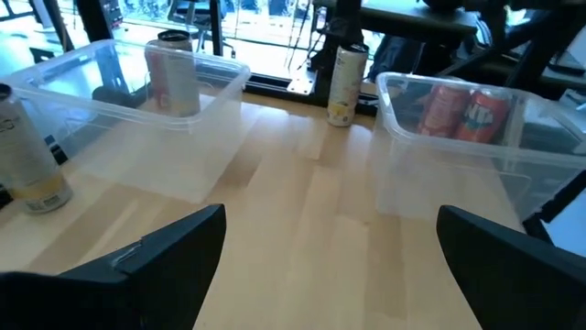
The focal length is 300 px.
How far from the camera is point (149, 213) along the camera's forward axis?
400 millimetres

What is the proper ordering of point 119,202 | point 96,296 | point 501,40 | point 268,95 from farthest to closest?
point 268,95
point 501,40
point 119,202
point 96,296

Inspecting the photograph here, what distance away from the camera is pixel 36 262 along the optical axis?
0.332 m

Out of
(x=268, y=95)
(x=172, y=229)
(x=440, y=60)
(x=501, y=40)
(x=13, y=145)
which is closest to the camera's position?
(x=172, y=229)

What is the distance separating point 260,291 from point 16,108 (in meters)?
0.327

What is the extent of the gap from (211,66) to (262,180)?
0.200m

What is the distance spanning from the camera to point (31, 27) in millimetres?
3105

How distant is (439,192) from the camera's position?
1.300 ft

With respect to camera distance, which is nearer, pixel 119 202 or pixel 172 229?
pixel 172 229

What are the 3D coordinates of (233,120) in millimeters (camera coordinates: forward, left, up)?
(452, 95, 72)

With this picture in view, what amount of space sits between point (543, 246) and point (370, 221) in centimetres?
35.8

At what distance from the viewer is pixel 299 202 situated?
440 mm

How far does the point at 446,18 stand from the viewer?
1.007 m

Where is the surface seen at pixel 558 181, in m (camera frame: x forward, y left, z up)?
(0.347, -0.311, -0.016)

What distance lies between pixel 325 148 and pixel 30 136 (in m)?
0.415

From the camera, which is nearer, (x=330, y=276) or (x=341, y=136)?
(x=330, y=276)

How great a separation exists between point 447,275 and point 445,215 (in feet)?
1.053

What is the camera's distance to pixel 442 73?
27.93 inches

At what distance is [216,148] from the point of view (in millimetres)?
411

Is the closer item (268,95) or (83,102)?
(83,102)

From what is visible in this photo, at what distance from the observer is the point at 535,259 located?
6.6 cm

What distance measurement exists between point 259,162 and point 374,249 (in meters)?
0.230

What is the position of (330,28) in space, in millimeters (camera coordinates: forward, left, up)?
(572, -69, 269)
